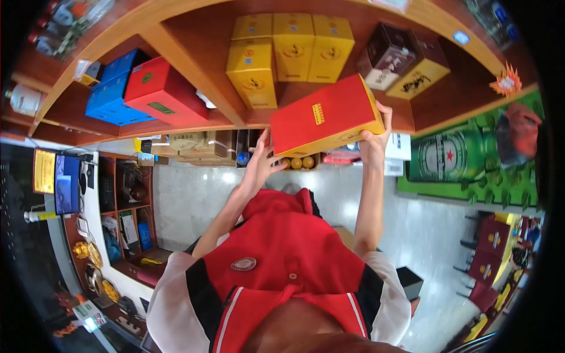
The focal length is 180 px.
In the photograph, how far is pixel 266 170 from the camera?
475 mm

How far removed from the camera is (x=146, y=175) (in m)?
1.520

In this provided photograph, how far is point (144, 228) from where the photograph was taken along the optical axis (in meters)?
1.483

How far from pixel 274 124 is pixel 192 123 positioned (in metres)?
0.319

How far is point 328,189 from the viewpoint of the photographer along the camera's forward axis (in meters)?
1.609

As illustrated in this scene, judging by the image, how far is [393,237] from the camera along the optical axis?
4.440 feet

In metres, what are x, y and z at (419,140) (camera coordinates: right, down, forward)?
(1.117, -0.192, 1.036)

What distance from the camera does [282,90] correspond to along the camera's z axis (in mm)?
567

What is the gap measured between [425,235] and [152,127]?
8.350 ft

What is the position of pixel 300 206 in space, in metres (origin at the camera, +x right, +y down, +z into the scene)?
(0.087, 0.133, 0.576)

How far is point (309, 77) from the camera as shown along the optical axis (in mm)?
528

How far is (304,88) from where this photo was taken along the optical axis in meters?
0.574

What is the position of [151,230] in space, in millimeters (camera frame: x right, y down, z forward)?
(-1317, 701, 1545)

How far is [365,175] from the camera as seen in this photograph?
1.289 ft
